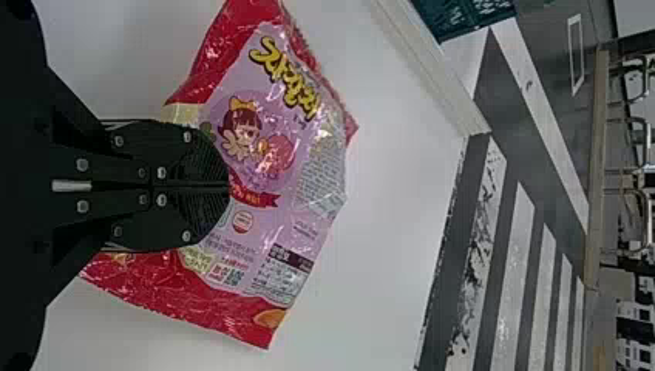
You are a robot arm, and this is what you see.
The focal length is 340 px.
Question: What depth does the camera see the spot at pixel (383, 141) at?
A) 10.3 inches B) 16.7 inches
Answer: B) 16.7 inches

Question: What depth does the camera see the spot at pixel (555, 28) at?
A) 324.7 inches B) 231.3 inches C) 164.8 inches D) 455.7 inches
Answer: C) 164.8 inches

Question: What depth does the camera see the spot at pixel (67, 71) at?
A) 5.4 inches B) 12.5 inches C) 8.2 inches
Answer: C) 8.2 inches

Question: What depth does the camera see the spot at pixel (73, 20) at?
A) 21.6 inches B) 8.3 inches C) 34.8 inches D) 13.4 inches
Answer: B) 8.3 inches

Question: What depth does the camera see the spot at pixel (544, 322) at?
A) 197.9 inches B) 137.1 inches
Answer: B) 137.1 inches

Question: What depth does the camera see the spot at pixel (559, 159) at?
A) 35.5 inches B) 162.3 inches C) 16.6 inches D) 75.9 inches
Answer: B) 162.3 inches

